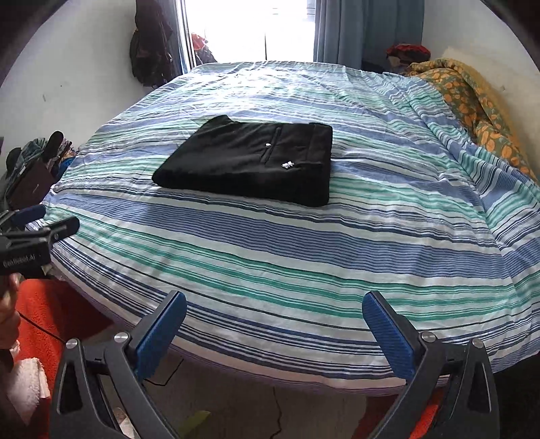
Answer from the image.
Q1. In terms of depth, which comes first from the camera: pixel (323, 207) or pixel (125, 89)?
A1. pixel (323, 207)

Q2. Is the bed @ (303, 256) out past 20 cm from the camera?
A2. yes

